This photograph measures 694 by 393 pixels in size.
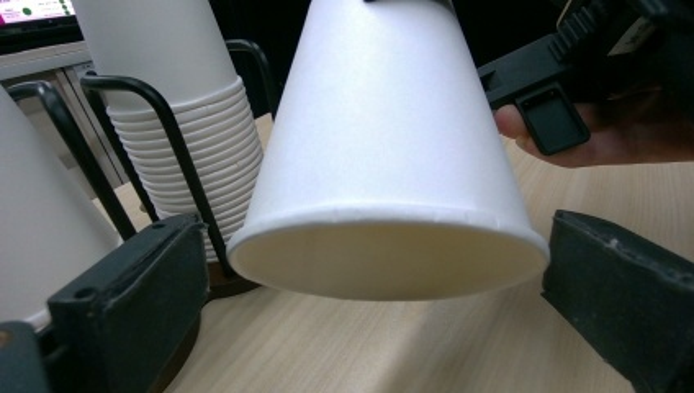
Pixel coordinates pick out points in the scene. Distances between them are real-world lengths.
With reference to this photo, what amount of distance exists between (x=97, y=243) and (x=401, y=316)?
148mm

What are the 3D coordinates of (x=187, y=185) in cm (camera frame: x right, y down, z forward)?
(-8.6, -0.6, 19.1)

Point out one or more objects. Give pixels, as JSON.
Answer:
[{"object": "cup", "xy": [385, 162]}]

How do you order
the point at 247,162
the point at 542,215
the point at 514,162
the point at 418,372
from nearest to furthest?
the point at 418,372 < the point at 247,162 < the point at 542,215 < the point at 514,162

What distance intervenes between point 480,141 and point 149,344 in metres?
0.08

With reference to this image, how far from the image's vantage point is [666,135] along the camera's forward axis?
148 millimetres

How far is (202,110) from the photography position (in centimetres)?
17.7

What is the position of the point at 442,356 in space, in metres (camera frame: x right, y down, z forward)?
(0.044, 0.073, 0.163)

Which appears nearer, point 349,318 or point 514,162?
point 349,318

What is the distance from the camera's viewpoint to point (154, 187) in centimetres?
19.7

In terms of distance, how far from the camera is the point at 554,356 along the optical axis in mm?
157

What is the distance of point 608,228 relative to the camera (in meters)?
0.07

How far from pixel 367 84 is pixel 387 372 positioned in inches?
5.17

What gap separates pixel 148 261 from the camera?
67 millimetres

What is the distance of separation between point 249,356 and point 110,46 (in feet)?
0.53

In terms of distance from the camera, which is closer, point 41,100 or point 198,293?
point 198,293

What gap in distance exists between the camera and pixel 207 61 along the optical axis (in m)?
0.18

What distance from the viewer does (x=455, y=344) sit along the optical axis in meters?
0.17
